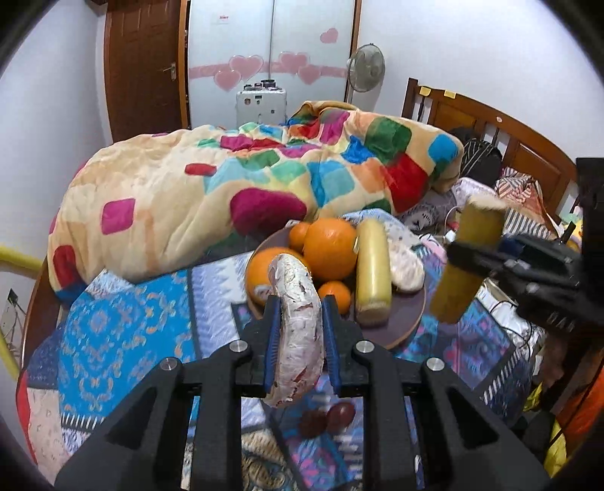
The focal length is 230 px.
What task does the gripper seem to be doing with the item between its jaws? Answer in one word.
Grasping
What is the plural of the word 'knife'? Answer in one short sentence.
The plural of 'knife' is 'knives'.
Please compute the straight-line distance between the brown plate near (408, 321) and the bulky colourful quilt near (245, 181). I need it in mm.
372
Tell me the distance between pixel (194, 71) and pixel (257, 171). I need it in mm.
1585
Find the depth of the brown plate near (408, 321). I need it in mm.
199
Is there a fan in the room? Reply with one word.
Yes
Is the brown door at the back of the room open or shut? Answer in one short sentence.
The brown door is shut.
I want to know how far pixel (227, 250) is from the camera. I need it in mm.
427
